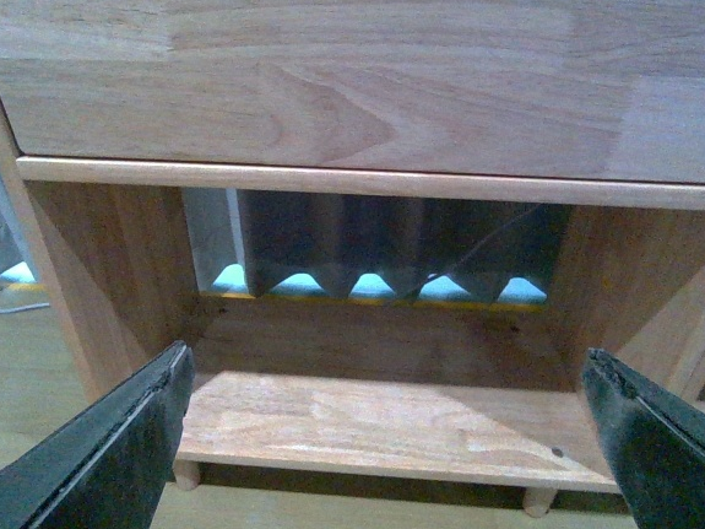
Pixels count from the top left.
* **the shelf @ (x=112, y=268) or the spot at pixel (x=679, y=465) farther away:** The shelf @ (x=112, y=268).
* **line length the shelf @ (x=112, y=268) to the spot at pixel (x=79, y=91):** 0.213 m.
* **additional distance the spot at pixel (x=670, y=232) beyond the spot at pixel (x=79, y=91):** 0.119 m.
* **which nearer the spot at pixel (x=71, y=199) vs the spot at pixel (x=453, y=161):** The spot at pixel (x=453, y=161).
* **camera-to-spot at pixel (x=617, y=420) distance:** 0.092 m.
